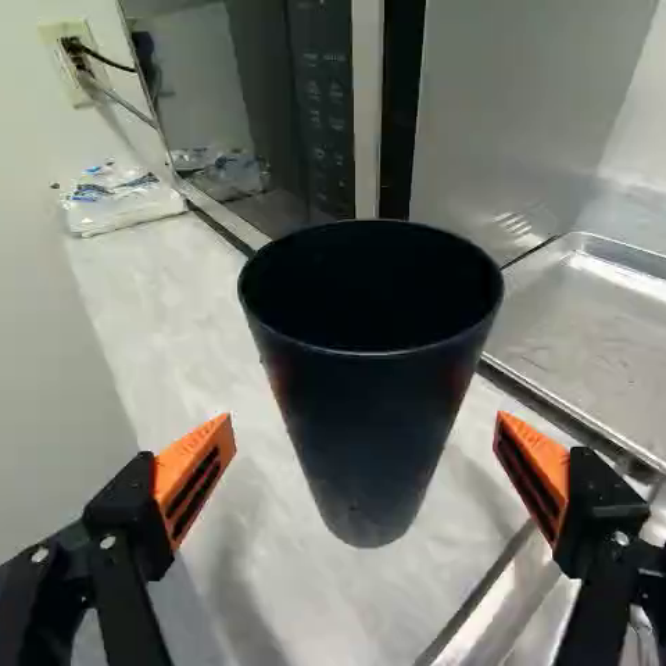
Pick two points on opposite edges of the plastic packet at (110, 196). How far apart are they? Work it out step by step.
Actual size ≈ 15.6 cm
Edges: (63, 208), (163, 183)
Size in the image = √((163 − 63)² + (208 − 183)²) = 103 px
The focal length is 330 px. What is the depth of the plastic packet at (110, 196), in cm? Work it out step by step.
Depth = focal length × actual size ÷ size in the image = 330 × 15.6 ÷ 103 = 50.0 cm
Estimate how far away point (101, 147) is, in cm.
57.1
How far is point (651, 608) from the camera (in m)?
0.100
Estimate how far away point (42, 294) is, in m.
0.633
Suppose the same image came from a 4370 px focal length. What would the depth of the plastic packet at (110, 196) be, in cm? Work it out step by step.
Depth = focal length × actual size ÷ size in the image = 4370 × 15.6 ÷ 103 = 661.9 cm
